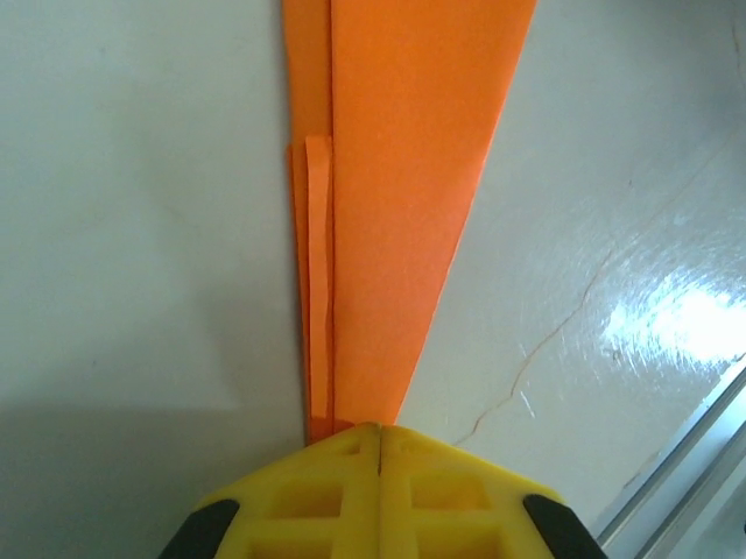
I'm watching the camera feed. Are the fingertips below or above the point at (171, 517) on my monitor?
The fingertips appear above the point at (171, 517) in the shot.
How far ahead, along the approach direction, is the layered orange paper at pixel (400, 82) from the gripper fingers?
To be level with the layered orange paper at pixel (400, 82), the gripper must still advance 1.6 centimeters.
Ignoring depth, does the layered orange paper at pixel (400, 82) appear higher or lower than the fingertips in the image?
In the image, the layered orange paper at pixel (400, 82) appears higher than the fingertips.
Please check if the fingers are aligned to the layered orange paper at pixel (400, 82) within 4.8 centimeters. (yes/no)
no
